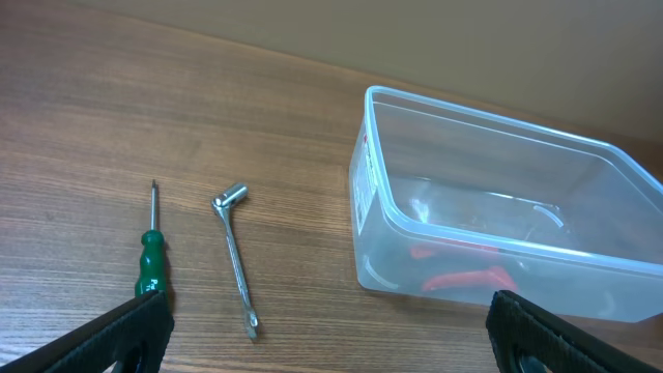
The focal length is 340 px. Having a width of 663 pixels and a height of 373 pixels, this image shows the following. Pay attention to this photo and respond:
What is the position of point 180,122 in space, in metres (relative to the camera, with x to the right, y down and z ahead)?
(-0.170, -0.073, 0.376)

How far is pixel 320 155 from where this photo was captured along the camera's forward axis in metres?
0.397

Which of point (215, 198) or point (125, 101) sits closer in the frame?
point (215, 198)

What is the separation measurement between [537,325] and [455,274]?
0.617ft

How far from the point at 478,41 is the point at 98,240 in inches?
24.12

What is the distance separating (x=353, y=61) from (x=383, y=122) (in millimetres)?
292

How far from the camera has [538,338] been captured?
0.240 ft

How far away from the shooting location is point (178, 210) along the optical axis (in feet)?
0.949

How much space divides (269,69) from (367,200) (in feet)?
1.128

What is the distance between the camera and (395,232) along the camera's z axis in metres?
0.215

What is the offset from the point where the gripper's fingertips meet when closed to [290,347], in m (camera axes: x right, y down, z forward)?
(-0.028, 0.077, 0.136)

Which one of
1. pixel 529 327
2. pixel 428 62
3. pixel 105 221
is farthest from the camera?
pixel 428 62

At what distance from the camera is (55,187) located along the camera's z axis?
0.275 m

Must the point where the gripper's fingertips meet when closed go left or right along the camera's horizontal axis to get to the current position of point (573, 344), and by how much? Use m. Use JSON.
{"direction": "right", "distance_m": 0.047}

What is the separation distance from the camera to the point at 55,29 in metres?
0.452

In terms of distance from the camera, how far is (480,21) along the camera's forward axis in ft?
1.819

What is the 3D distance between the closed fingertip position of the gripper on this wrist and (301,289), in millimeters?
178

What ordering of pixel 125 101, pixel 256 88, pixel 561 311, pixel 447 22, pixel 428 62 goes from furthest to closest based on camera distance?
pixel 428 62
pixel 447 22
pixel 256 88
pixel 125 101
pixel 561 311

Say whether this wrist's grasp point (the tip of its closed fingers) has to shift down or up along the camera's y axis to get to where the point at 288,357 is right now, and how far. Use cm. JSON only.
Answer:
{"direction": "down", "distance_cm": 8.1}

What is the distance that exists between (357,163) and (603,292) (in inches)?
9.16

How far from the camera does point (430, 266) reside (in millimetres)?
243

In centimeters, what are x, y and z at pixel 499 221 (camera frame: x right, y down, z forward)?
(19.7, 3.9, 39.3)

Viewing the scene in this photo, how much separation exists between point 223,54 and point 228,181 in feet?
0.940

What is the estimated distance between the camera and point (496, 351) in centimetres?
9.1

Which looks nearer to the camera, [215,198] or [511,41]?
[215,198]

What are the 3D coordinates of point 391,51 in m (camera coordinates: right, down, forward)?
(0.103, -0.238, 0.586)

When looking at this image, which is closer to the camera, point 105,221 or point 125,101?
point 105,221
